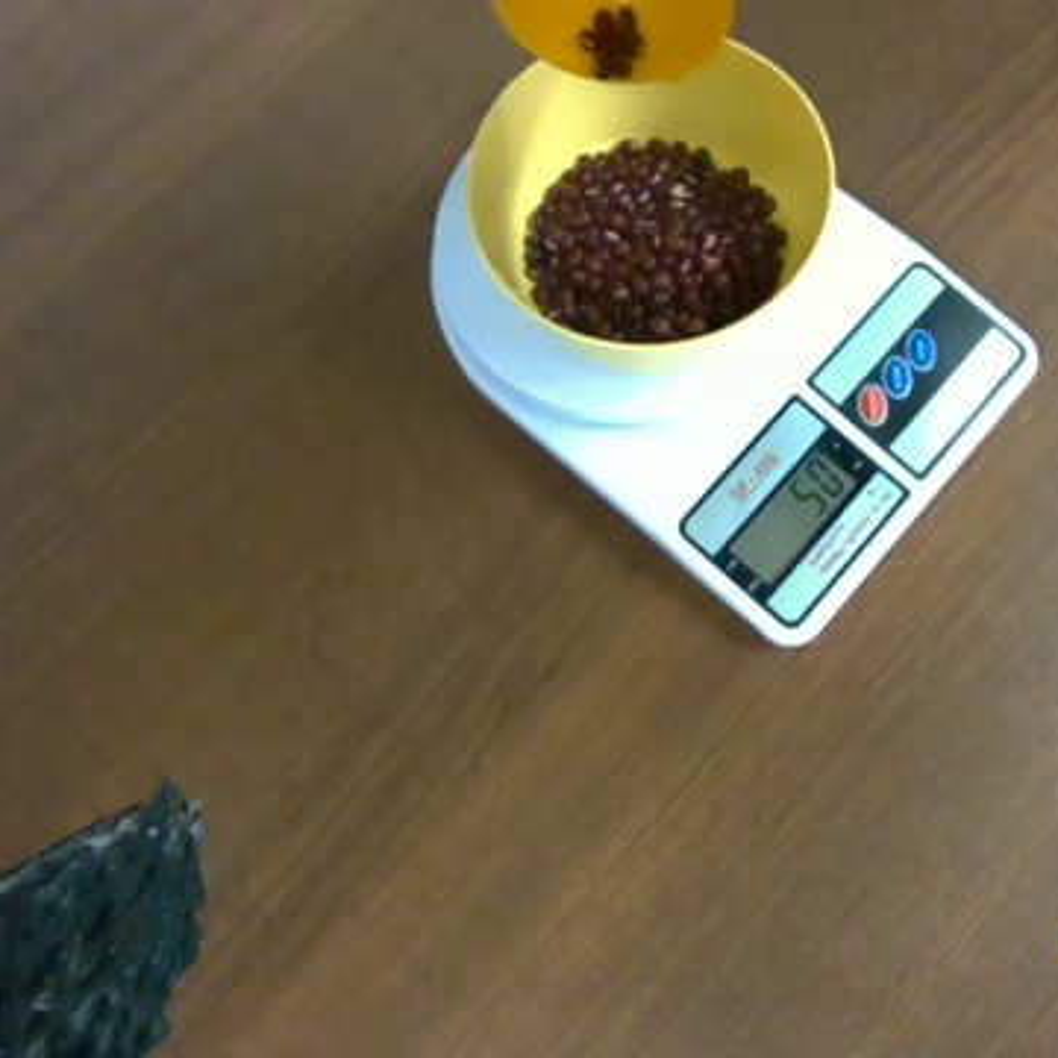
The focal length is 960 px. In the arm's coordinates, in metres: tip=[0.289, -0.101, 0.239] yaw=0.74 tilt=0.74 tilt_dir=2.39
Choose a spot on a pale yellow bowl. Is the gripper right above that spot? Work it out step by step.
Pale yellow bowl: pixel (559, 116)
Spot straight below the gripper: (704, 825)
Error right in the picture ≈ -0.048 m
Error up in the picture ≈ 0.241 m
Picture right, in the arm's axes = (cos(yaw), sin(yaw)) = (cos(0.74), sin(0.74)) = (0.738, 0.674)
Picture up, in the arm's axes = (-sin(yaw), cos(yaw)) = (-0.674, 0.738)
Move = error right × picture right + error up × picture up = -0.048 × (0.738, 0.674) + 0.241 × (-0.674, 0.738) = (-0.198, 0.146) m
Goal = tip + move = (0.289, -0.101) + (-0.198, 0.146) = (0.091, 0.045) m
Distance to move = √((-0.198)² + 0.146²) = 0.246 m
Lined up (within 0.02 m)? 0.246 ≥ 0.02, so no
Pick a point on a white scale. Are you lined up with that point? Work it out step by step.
White scale: pixel (777, 454)
Spot straight below the gripper: (704, 825)
Error right in the picture ≈ 0.027 m
Error up in the picture ≈ 0.131 m
Picture right, in the arm's axes = (cos(yaw), sin(yaw)) = (cos(0.74), sin(0.74)) = (0.738, 0.674)
Picture up, in the arm's axes = (-sin(yaw), cos(yaw)) = (-0.674, 0.738)
Move = error right × picture right + error up × picture up = 0.027 × (0.738, 0.674) + 0.131 × (-0.674, 0.738) = (-0.068, 0.115) m
Goal = tip + move = (0.289, -0.101) + (-0.068, 0.115) = (0.221, 0.014) m
Distance to move = √((-0.068)² + 0.115²) = 0.134 m
Lined up (within 0.02 m)? 0.134 ≥ 0.02, so no
